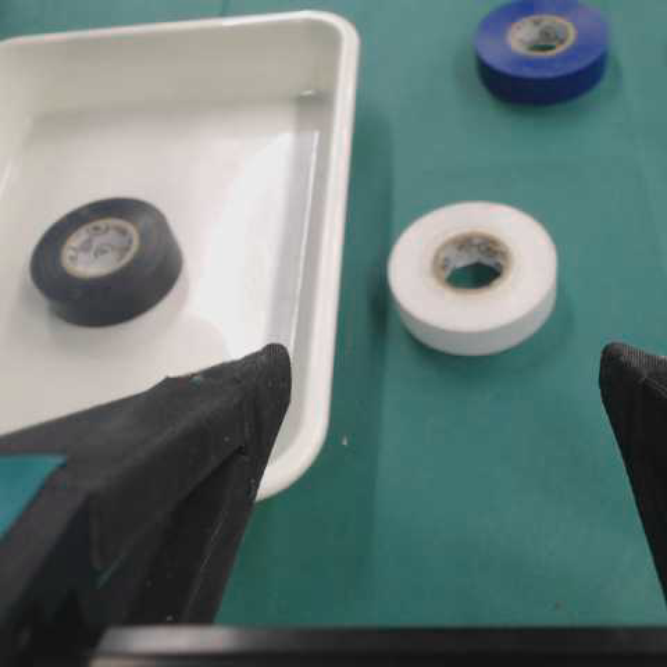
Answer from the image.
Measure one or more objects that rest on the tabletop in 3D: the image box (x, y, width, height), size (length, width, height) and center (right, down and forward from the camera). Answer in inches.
- white tape roll: [388, 201, 169, 155], [3.0, 2.9, 0.8], [2.5, -1.0, 15.7] in

